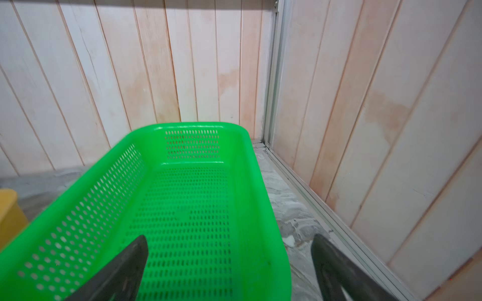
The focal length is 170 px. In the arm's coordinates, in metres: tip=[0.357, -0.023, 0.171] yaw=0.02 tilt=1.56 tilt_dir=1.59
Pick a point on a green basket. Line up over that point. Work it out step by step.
Green basket: at (256, 182)
Spot straight below the gripper: below the picture
Offset right in the picture ≈ 0.030 m
Offset up in the picture ≈ 0.122 m
Picture right, in the arm's axes = (cos(yaw), sin(yaw)) = (cos(0.02), sin(0.02)) = (1.000, 0.020)
Picture up, in the arm's axes = (-sin(yaw), cos(yaw)) = (-0.020, 1.000)
Move = offset right × picture right + offset up × picture up = 0.030 × (1.000, 0.020) + 0.122 × (-0.020, 1.000) = (0.028, 0.123) m
Target = tip + move = (0.357, -0.023) + (0.028, 0.123) = (0.385, 0.100) m
Length of the move = √(0.028² + 0.123²) = 0.126 m
Lined up to begin with (within 0.02 m)? 0.126 ≥ 0.02, so no
